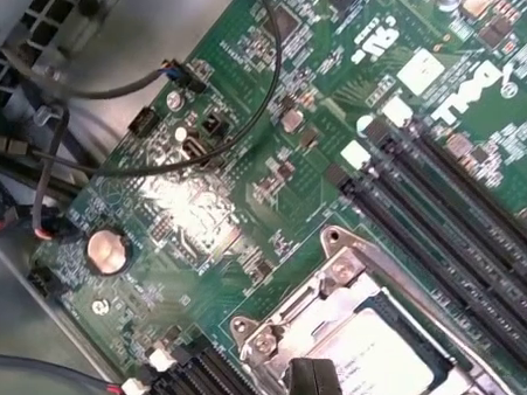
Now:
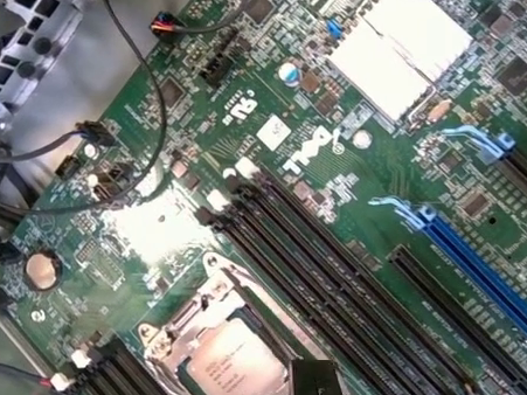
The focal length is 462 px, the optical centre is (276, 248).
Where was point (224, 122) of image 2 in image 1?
[354, 59]
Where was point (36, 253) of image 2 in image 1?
[100, 229]
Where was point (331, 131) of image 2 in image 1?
[500, 67]
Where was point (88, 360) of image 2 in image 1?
[171, 362]
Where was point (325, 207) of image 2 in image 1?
[488, 166]
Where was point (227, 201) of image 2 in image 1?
[368, 156]
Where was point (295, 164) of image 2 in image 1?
[448, 111]
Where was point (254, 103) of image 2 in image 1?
[394, 34]
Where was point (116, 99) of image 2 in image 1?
[208, 35]
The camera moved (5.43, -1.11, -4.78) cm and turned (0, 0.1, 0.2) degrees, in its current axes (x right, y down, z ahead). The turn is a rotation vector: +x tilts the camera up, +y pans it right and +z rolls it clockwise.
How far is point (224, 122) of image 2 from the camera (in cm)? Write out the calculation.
Match in image 1: (354, 59)
Lens distortion: small
Without the rotation = (354, 59) rotated by (0, -0.1, -0.2) degrees = (353, 59)
Disparity in x = 353 - 224 = 129 px
Pixels from centre = 353 - 276 = 77 px
Depth = (focal length * move right - pixels from centre * move ahead) / disparity = (462 * 5.43 - 77 * (-4.78)) / 129 = (2508.66 - (-368.06)) / 129 = 2876.72 / 129 = 22.3 cm
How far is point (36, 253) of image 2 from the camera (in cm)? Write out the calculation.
Match in image 1: (100, 229)
Lens distortion: small
Without the rotation = (100, 229) rotated by (0, -0.1, -0.2) degrees = (99, 230)
Disparity in x = 99 - 36 = 63 px
Pixels from centre = 99 - 276 = -177 px
Depth = (focal length * move right - pixels from centre * move ahead) / disparity = (462 * 5.43 - (-177) * (-4.78)) / 63 = (2508.66 - 846.06) / 63 = 1662.6 / 63 = 26.4 cm
